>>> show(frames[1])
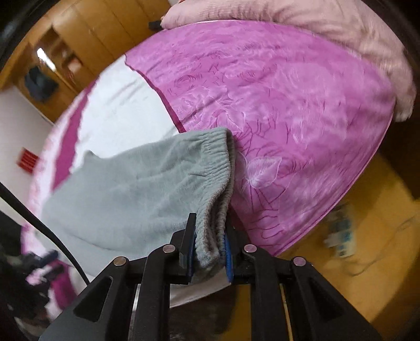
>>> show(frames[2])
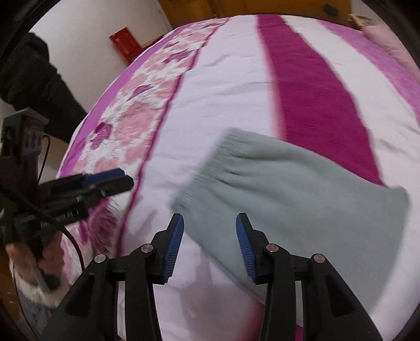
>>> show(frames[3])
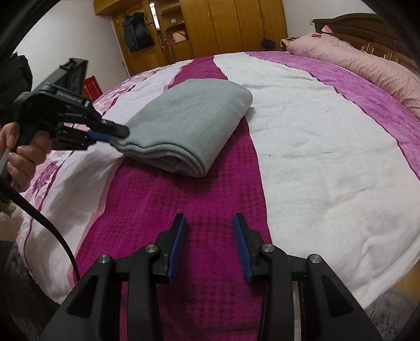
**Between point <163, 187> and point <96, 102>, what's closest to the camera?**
point <163, 187>

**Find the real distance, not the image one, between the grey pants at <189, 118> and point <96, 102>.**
922 millimetres

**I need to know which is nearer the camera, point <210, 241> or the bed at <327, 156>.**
point <210, 241>

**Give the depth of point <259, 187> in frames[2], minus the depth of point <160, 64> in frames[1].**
-186 millimetres

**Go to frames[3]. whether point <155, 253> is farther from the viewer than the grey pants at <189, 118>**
no

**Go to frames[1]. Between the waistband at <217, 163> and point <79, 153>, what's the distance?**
430 millimetres

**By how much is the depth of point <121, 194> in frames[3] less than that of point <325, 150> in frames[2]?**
30 millimetres

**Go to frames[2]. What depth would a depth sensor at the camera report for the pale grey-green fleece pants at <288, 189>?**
180 millimetres

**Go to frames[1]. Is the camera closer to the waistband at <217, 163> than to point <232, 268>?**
no

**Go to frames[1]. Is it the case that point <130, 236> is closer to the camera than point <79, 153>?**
yes

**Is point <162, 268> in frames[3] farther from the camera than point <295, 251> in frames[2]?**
no

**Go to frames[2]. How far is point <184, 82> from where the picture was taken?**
345 millimetres

